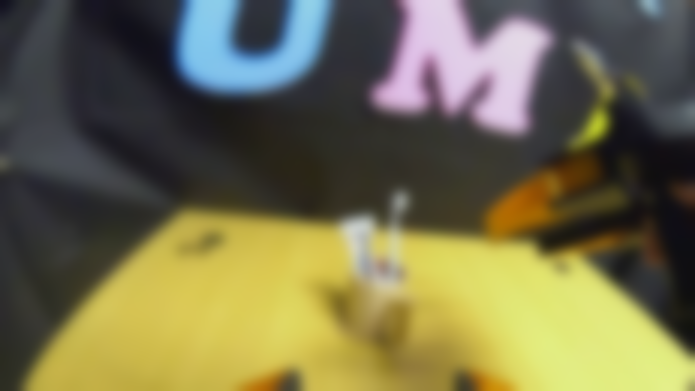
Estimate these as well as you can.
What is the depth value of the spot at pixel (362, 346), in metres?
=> I'd estimate 0.376 metres.
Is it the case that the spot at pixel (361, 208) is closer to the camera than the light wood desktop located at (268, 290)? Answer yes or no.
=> no
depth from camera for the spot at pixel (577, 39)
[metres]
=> 0.503 metres or so.
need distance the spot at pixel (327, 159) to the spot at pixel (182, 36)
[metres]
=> It comes to 0.434 metres.
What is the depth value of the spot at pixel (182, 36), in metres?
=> Roughly 0.484 metres from the viewpoint.
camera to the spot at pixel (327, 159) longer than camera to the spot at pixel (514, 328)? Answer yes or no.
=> yes
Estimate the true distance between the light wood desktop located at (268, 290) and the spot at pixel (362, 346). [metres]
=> approx 0.185 metres
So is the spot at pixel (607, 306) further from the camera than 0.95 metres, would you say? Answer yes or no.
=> no
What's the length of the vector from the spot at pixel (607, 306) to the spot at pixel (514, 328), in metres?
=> It comes to 0.335 metres.
